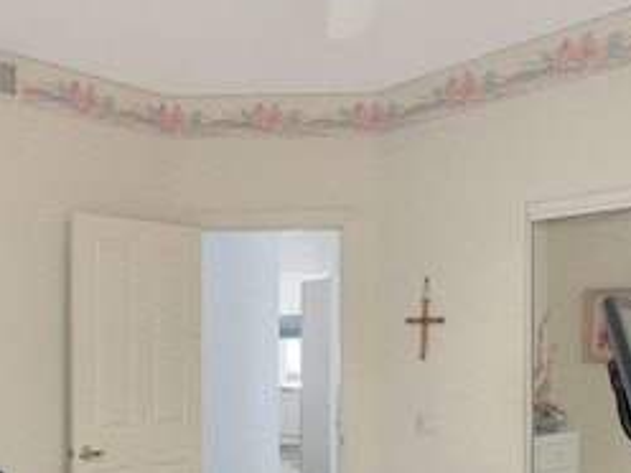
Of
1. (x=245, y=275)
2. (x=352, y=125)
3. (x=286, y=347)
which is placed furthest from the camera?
(x=286, y=347)

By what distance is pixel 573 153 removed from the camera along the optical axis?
3.29 metres

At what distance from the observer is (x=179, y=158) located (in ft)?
12.6

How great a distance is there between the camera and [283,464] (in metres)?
8.40

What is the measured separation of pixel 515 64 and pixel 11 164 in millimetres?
2250

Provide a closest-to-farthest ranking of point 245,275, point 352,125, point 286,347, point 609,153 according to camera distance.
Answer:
point 609,153, point 352,125, point 245,275, point 286,347

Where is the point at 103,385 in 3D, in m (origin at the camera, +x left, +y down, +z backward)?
(1.01, 0.70, -3.27)

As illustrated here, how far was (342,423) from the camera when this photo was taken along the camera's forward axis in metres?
3.68

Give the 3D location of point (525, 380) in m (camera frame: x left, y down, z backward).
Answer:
(-0.89, 0.64, -3.29)

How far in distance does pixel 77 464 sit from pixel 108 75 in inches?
72.9

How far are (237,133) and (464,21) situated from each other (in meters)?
1.22

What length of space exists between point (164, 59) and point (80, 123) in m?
0.51

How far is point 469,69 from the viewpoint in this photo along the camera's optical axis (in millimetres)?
3623

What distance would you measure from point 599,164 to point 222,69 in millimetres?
1665

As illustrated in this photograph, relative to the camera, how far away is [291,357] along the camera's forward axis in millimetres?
10518

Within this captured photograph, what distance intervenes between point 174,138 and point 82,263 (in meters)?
0.91

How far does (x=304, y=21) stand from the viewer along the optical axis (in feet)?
10.2

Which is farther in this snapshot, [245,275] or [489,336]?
[245,275]

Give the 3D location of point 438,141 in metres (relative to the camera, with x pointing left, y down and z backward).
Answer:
(-0.55, -0.42, -3.69)

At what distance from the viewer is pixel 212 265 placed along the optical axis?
19.1ft

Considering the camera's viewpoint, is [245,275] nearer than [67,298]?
No

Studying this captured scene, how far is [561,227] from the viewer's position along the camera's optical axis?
3304 mm
